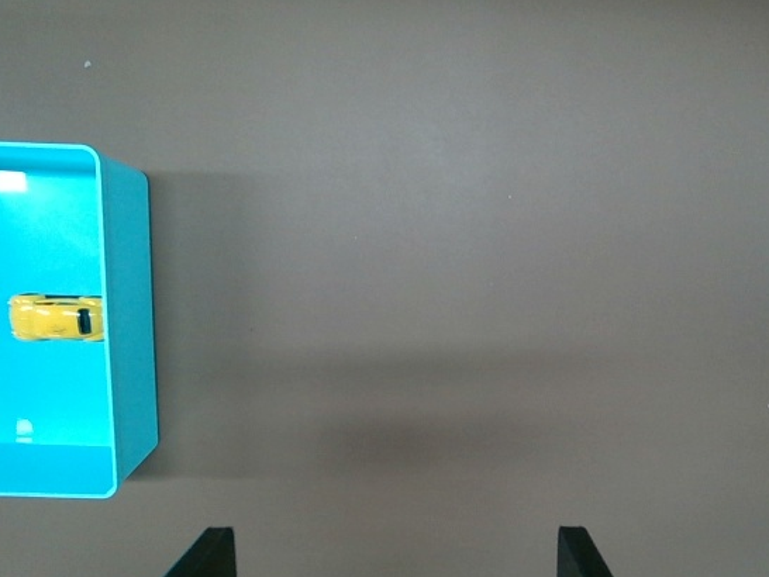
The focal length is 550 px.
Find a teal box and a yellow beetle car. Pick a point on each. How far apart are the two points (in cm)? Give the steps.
Teal box: pixel (66, 362), depth: about 59.2 cm
Yellow beetle car: pixel (38, 315), depth: about 55.7 cm
Difference across the image: about 5.0 cm
Depth difference = 59.2 - 55.7 = 3.5 cm
Distance = sqrt(difference across the image^2 + depth difference^2) = sqrt(5.0^2 + 3.5^2) = 6.1 cm
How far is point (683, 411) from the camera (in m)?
0.609
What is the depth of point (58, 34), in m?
0.537
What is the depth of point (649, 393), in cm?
60.5
